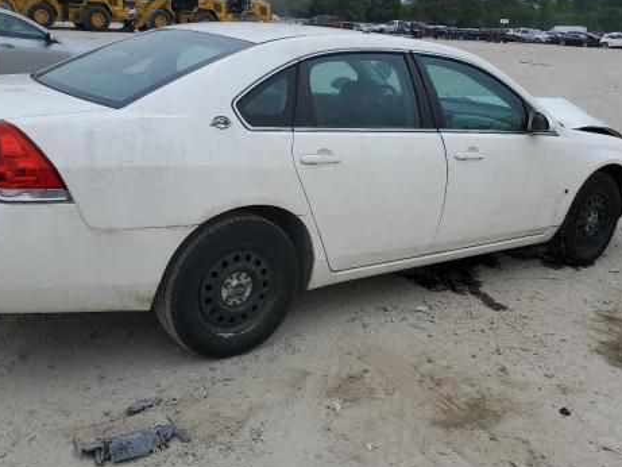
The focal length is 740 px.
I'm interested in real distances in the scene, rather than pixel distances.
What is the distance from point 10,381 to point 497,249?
286 centimetres

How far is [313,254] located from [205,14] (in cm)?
3240

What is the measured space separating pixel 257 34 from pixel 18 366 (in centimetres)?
198

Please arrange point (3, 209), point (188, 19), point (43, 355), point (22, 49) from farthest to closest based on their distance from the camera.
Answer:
1. point (188, 19)
2. point (22, 49)
3. point (43, 355)
4. point (3, 209)

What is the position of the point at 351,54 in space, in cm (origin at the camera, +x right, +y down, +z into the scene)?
(21, -93, 382)

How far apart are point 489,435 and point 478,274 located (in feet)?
6.34

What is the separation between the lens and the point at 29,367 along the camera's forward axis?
11.1 ft

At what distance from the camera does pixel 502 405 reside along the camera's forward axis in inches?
133

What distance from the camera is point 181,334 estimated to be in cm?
333

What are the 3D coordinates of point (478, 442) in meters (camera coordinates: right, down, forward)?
(0.69, 0.86, 3.09)

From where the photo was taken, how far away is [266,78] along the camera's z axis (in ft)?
11.2

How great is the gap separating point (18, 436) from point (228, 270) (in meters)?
1.09

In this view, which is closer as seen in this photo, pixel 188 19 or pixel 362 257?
pixel 362 257

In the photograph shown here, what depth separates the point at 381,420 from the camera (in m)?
3.19

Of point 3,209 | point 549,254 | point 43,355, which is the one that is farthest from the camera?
point 549,254

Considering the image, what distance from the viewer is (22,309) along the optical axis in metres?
2.97

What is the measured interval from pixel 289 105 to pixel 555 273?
2.54 meters

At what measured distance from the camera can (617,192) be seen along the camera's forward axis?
5276mm

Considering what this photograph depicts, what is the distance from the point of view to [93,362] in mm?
3470

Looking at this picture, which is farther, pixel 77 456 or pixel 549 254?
pixel 549 254

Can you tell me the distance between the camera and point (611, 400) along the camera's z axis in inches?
138

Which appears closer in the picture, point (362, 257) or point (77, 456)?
point (77, 456)

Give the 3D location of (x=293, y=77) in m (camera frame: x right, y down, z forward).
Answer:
(-0.08, -0.75, 3.54)
